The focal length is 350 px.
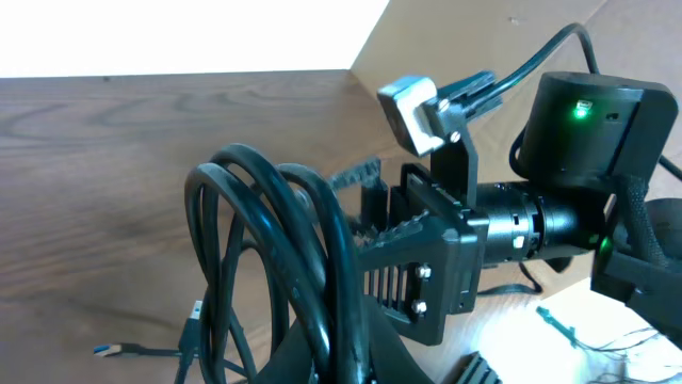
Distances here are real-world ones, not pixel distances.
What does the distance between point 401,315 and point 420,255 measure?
0.038 m

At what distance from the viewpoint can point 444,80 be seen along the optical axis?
0.874 metres

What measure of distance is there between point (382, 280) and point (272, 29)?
0.716 m

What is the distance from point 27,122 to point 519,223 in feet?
2.029

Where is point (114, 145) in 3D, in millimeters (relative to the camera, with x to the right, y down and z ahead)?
(-345, -70, 517)

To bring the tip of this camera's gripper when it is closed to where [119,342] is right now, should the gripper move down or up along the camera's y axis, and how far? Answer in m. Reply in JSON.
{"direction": "down", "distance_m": 0.130}

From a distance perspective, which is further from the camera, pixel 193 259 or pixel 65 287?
pixel 193 259

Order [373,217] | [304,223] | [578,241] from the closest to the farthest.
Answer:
[304,223]
[578,241]
[373,217]

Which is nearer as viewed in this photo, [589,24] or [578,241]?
[578,241]

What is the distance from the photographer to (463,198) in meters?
0.202

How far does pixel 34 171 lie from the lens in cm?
44.1

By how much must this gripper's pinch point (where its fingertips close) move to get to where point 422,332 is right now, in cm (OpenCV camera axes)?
(4.1, 3.6, 7.8)

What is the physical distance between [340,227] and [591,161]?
0.189 meters

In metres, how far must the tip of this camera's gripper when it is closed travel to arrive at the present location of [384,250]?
0.072

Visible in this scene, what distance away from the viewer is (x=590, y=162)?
19.9cm

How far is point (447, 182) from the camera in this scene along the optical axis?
0.215 m

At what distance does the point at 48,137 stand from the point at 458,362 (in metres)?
0.709

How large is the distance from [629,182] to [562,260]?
0.065m

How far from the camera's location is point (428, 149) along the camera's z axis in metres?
0.195

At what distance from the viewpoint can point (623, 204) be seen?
0.197 meters

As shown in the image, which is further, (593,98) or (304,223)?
(593,98)

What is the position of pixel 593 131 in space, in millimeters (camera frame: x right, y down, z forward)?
(141, -34, 194)

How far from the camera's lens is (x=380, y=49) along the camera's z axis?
973 millimetres

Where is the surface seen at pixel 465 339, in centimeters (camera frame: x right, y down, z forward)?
(21.6, 26.2, 61.2)

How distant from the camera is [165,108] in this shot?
0.610m

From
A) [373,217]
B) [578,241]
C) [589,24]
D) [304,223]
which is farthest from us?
[589,24]

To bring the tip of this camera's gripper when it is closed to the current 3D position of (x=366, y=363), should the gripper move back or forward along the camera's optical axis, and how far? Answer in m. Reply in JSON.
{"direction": "back", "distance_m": 0.028}
